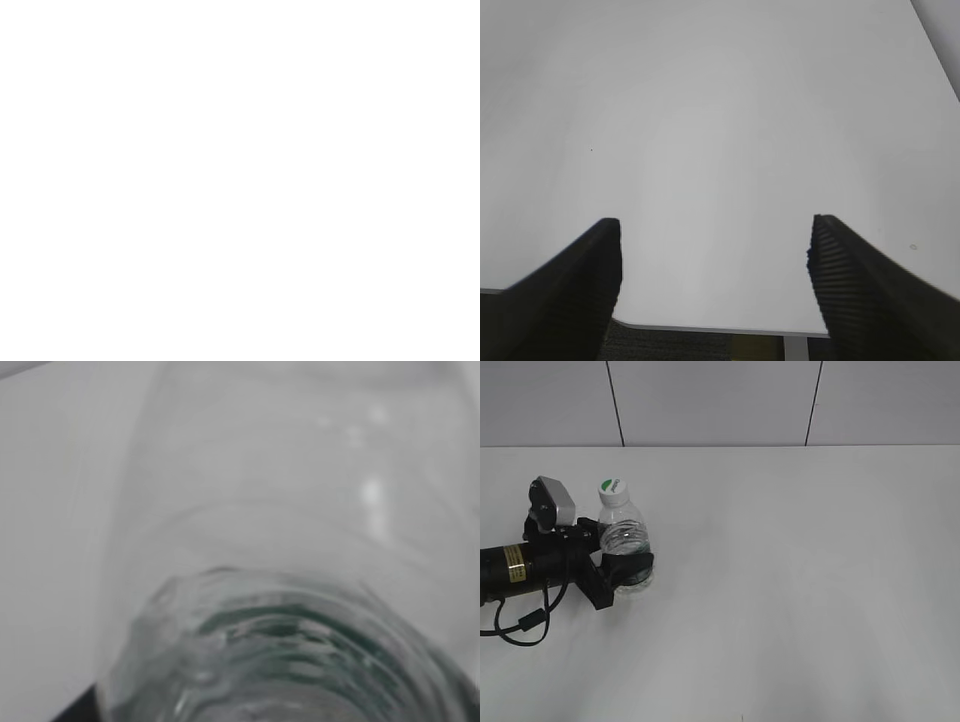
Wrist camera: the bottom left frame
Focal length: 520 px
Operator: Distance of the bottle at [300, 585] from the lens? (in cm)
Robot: 24.2
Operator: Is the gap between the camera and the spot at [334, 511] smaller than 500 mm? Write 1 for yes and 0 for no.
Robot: 1
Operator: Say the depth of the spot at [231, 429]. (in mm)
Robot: 355
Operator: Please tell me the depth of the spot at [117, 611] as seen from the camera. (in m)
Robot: 0.233
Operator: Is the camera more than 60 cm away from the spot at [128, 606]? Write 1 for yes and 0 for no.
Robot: 0
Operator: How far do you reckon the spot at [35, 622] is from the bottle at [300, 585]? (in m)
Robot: 0.115
